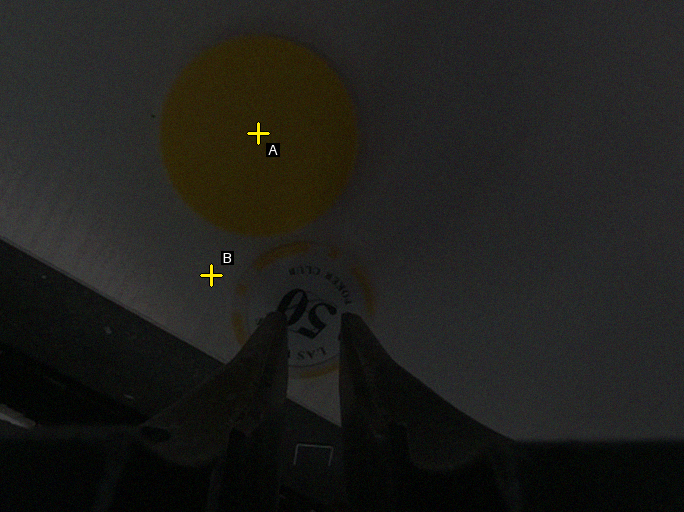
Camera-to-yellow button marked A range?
The yellow button marked A sits about 5.6 inches away.

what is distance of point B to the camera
Maybe 6.1 inches.

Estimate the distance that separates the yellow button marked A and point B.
I'd say 1.6 inches.

